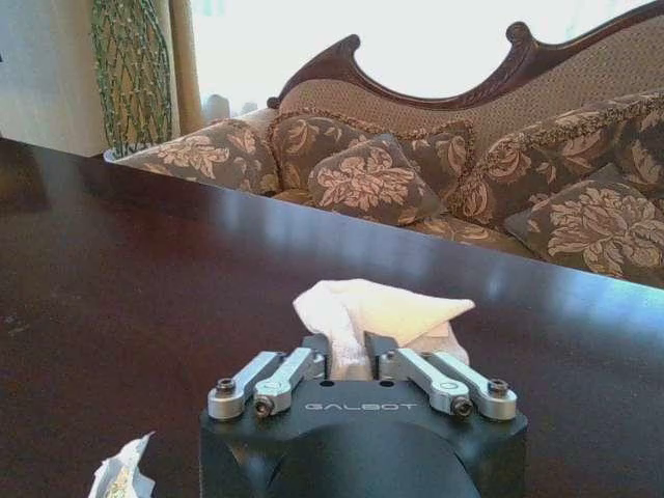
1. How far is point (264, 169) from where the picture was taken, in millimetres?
1401 millimetres from the camera.
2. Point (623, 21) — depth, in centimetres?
Point (623, 21) sits about 118.9 centimetres away.
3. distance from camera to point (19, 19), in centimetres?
I'd estimate 198.5 centimetres.
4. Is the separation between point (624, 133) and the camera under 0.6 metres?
no
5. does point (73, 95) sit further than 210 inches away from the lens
no
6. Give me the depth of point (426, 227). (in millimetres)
1178 millimetres or so.
